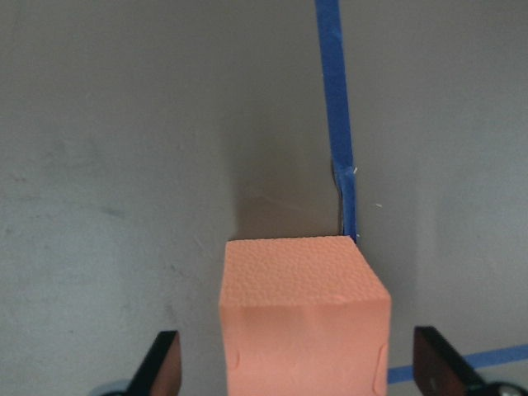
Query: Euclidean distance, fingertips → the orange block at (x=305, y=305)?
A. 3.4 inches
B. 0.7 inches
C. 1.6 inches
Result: C. 1.6 inches
